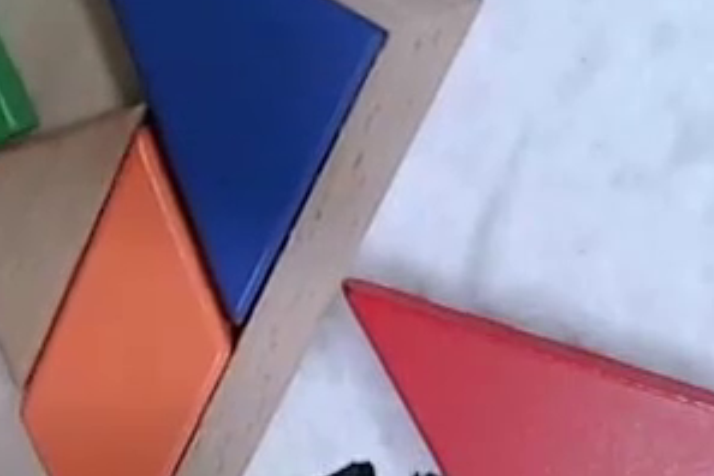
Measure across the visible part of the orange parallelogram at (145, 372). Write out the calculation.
True size ≈ 2.6 cm
Opposite edges: (49, 330), (207, 399)
Apparent size = √((207 − 49)² + (399 − 330)²) = 172 px
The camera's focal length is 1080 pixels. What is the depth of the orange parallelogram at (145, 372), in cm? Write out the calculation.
Depth = focal length × true size / apparent size = 1080 × 2.6 / 172 = 16.3 cm
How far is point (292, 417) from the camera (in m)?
0.178
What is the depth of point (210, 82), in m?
0.154
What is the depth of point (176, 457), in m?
0.170
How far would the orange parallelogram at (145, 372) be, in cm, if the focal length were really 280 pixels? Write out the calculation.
Depth = focal length × true size / apparent size = 280 × 2.6 / 172 = 4.2 cm
